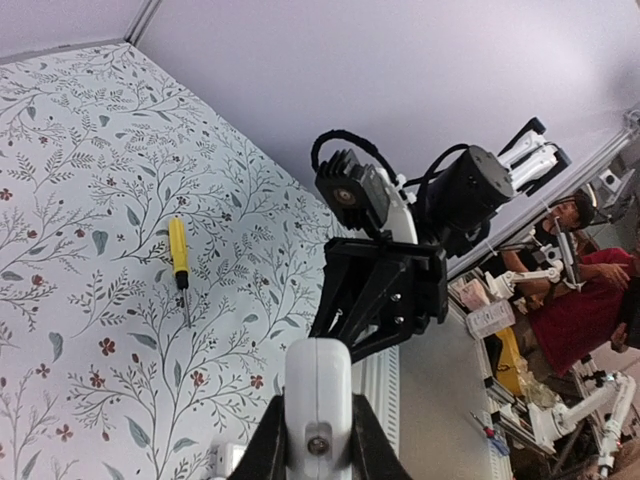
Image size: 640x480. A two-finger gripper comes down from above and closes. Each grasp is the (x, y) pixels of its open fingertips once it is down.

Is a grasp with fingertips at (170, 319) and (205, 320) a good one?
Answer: No

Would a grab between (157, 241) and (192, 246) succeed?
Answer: Yes

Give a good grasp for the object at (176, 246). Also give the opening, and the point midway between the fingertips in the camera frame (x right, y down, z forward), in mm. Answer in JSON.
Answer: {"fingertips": [[164, 270], [192, 274]], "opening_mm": 37, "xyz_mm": [-161, 43, 373]}

